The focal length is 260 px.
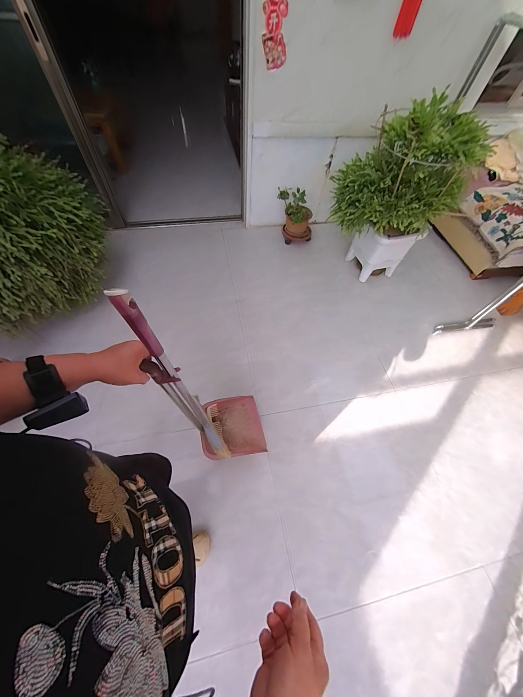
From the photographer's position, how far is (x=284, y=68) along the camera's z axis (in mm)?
1334

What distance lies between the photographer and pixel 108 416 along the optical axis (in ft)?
4.096

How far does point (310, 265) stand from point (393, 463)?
145.8 cm

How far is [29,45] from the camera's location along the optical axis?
1.266 m

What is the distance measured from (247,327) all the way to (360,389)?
786mm

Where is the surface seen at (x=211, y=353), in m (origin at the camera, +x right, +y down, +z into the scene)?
(-0.311, 0.028, 1.600)

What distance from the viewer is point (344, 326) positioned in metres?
1.727

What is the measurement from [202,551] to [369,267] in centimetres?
188.5

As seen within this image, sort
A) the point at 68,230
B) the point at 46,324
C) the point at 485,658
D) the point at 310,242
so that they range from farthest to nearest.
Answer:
1. the point at 310,242
2. the point at 46,324
3. the point at 68,230
4. the point at 485,658

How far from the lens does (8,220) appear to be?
3.623 feet

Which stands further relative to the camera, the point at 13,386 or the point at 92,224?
the point at 92,224

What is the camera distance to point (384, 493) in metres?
1.194

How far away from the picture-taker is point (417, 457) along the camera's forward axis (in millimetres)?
1284

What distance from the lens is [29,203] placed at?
1.165 meters

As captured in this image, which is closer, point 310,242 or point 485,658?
point 485,658

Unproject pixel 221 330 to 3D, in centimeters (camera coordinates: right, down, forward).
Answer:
(-26.2, -12.1, 167.7)

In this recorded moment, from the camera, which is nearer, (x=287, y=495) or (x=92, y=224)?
(x=287, y=495)

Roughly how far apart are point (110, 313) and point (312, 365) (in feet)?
4.255

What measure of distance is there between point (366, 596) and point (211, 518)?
26.91 inches

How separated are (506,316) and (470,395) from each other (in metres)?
0.817

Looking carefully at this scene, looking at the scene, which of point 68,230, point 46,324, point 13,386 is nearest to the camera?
point 13,386

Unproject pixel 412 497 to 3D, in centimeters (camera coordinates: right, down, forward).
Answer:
(69.9, 69.4, 119.0)

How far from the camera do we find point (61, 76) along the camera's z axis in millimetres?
1405
